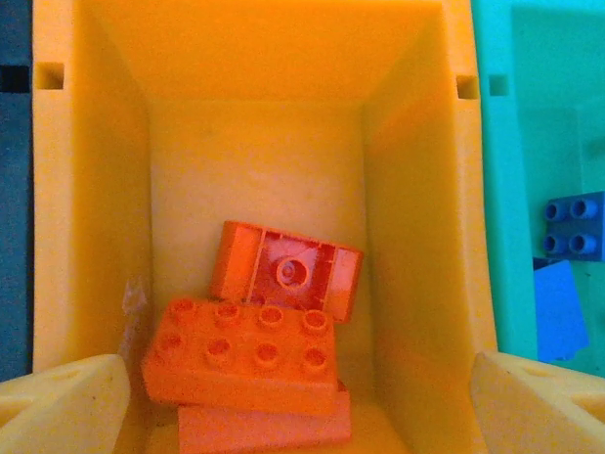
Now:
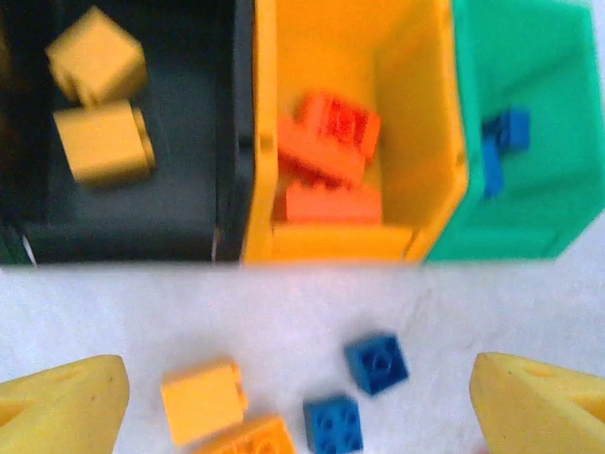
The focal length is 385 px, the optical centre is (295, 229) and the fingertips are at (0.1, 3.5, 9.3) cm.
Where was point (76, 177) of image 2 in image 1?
out of view
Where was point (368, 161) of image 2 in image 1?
[341, 322]
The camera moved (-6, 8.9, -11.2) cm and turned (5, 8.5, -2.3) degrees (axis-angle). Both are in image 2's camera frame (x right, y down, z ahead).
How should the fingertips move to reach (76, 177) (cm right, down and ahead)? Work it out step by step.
Match in image 1: out of view, so can't triangulate
Depth by eye ≈ 20.6 cm
Right of the camera = (x - centre x) * depth / focal length = (76 - 295) * 20.6 / 385 = -11.7 cm
Down from the camera = (y - centre y) * depth / focal length = (177 - 229) * 20.6 / 385 = -2.8 cm
Offset = (right, down, depth) - fingertips = (-11.7, -2.8, 20.6) - (0.1, 3.5, 9.3) = (-11.8, -6.3, 11.3) cm
Would the fingertips close on that exact spot? no
